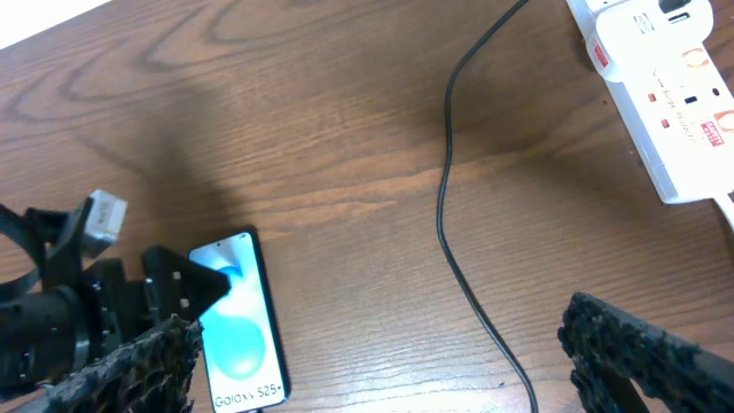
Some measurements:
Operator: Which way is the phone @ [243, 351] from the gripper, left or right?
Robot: For alignment with the phone @ [243, 351], the direction of travel is left.
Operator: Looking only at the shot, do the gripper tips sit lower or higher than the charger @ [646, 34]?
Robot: The gripper tips are lower in the shot.
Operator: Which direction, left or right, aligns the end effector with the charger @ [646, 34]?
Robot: To center on the charger @ [646, 34], the arm must translate right.
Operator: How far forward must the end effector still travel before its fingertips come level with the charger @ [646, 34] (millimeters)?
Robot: The gripper's remaining advance to be level with the charger @ [646, 34] is 213 mm.
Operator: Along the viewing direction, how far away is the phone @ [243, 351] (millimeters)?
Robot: Along the camera's viewing axis, the phone @ [243, 351] is 333 mm out.
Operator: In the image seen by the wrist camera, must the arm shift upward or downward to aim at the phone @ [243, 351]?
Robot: To point right at the phone @ [243, 351], the image-frame shift for the gripper is down.
